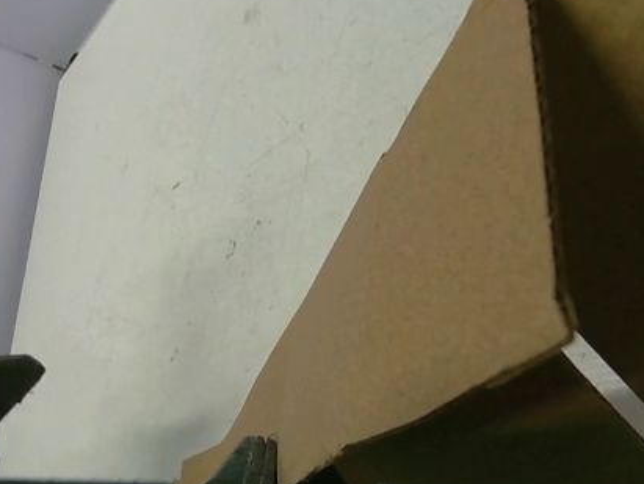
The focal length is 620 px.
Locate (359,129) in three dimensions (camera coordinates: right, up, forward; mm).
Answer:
(17, 52, 287)

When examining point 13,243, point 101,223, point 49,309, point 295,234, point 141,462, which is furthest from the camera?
point 13,243

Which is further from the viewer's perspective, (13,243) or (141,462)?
(13,243)

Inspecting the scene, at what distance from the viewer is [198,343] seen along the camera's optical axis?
1.153 feet

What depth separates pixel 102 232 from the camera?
53.5 centimetres

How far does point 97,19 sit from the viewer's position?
823mm

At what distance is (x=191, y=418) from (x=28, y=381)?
90mm

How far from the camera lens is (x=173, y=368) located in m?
0.366

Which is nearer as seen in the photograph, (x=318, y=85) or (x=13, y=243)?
(x=318, y=85)

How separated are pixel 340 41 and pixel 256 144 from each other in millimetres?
78

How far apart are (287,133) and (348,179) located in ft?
0.225

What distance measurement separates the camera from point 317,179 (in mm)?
302

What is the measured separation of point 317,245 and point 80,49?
0.714 metres

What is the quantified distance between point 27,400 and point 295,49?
44.8cm

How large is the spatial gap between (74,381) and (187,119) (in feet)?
0.772

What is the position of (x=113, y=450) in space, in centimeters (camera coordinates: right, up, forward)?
(-14.0, -14.0, 40.1)

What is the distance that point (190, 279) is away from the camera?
0.380 meters

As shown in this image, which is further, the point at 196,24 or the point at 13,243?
the point at 13,243

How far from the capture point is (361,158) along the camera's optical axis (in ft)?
0.918

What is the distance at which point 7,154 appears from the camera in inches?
32.12

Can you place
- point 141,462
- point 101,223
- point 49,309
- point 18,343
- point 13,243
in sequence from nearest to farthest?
point 141,462 < point 101,223 < point 49,309 < point 18,343 < point 13,243

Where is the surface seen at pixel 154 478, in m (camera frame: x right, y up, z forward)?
(-0.097, -0.137, 0.348)

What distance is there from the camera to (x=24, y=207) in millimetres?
808
